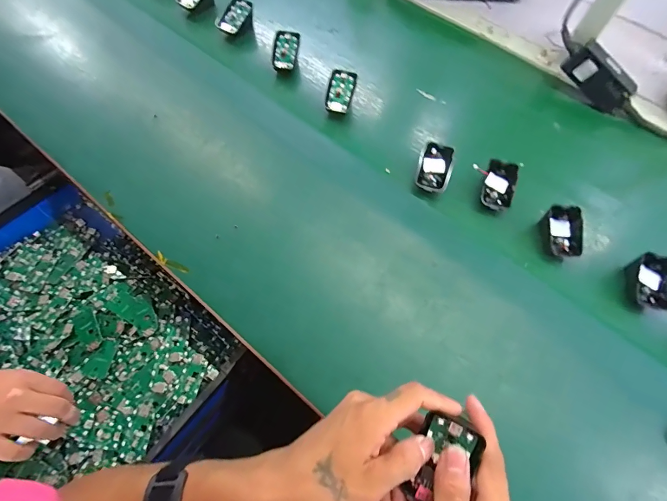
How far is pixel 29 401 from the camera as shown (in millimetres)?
406

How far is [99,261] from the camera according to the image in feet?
1.876

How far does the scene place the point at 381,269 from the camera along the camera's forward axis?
1.486 ft

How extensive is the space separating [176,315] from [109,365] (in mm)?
111

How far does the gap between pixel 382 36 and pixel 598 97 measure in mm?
529

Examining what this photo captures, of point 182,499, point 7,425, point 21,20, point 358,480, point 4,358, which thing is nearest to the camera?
point 358,480

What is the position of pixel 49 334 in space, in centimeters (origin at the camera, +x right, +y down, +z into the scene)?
(-42.2, 12.4, 52.1)

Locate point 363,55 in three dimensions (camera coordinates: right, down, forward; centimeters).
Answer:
(7.9, -50.8, 91.5)

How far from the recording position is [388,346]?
1.396ft

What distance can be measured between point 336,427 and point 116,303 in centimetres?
44.0

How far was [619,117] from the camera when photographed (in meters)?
0.599

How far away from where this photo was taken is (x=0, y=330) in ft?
1.693

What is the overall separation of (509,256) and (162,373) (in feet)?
1.644

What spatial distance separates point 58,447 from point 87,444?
42 mm

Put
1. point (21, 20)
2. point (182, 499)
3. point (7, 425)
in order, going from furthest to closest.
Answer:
point (21, 20) → point (7, 425) → point (182, 499)

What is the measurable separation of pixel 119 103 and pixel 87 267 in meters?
0.264

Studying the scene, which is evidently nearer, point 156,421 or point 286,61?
point 156,421

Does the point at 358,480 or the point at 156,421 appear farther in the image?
the point at 156,421

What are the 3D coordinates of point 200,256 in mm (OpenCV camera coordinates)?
(-170, 8, 447)

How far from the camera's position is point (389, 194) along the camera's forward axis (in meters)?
0.522

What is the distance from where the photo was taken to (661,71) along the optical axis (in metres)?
0.666

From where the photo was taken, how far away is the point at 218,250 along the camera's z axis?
17.87 inches
